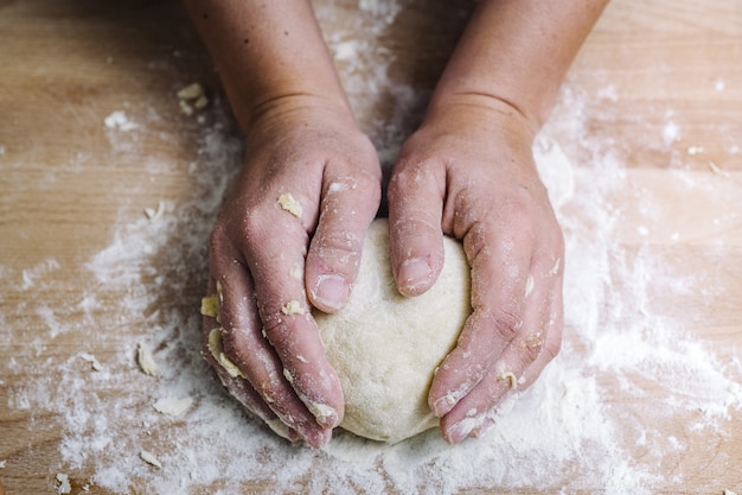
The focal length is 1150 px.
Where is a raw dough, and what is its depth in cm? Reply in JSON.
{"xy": [392, 341], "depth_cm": 56.6}
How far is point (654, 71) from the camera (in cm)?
70.7
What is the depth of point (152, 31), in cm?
72.8
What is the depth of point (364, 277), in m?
0.575
